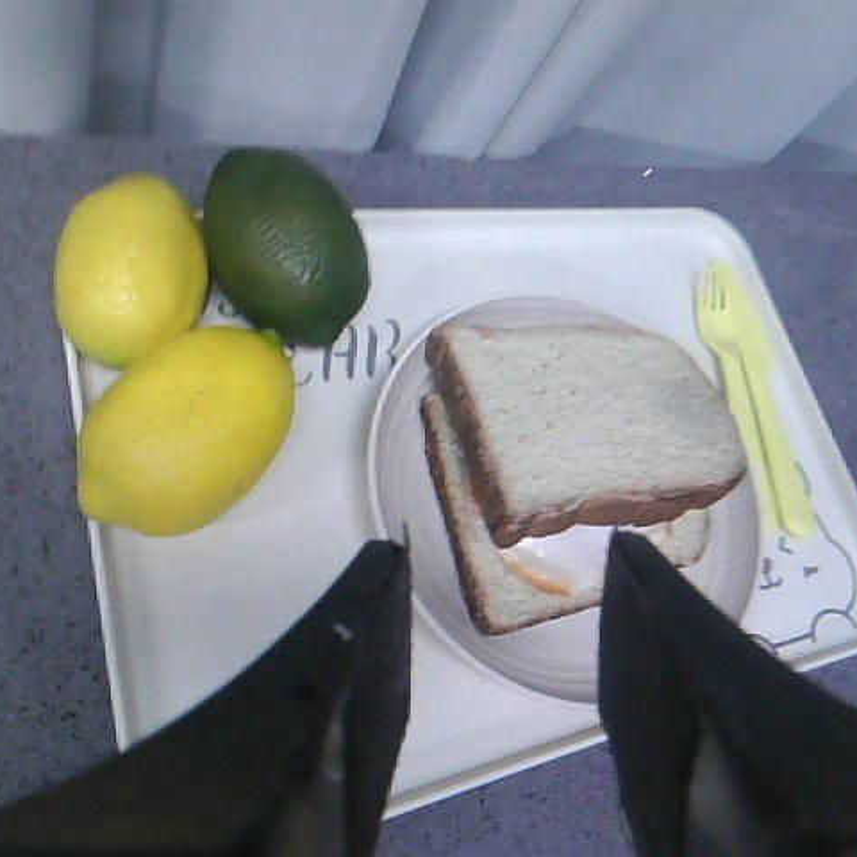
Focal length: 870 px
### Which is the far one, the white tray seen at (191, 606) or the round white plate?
the round white plate

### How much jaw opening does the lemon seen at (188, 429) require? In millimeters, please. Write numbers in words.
fifty-eight millimetres

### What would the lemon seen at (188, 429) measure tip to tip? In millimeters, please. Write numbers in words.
eighty-nine millimetres

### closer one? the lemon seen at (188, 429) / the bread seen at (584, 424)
the lemon

